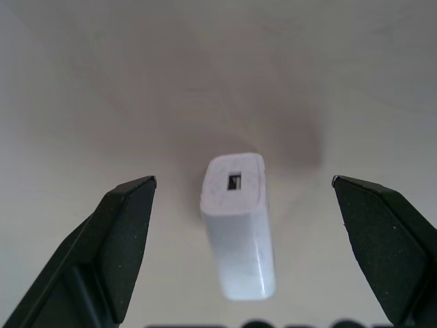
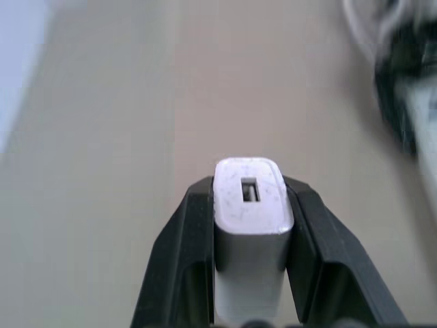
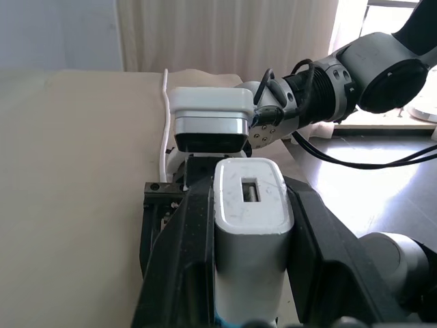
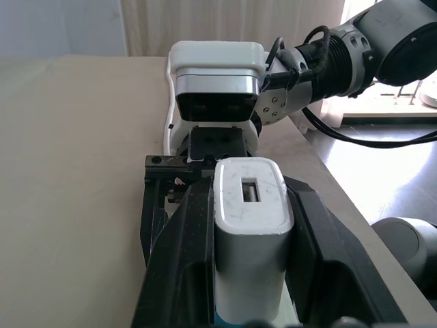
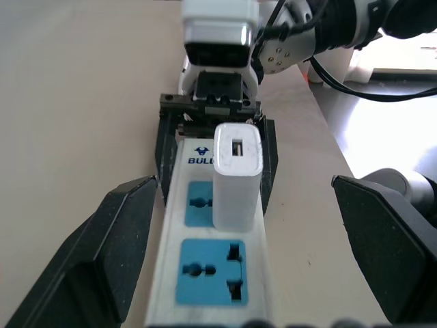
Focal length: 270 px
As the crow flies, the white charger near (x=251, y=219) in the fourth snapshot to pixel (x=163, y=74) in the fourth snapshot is 498 millimetres.
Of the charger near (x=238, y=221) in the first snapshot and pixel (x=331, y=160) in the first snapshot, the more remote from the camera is pixel (x=331, y=160) in the first snapshot.
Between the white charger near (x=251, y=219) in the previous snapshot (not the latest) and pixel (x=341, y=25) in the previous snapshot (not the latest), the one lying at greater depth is pixel (x=341, y=25) in the previous snapshot (not the latest).
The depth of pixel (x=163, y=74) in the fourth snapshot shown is 518 millimetres.
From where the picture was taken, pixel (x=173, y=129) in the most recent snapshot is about 208 millimetres away.
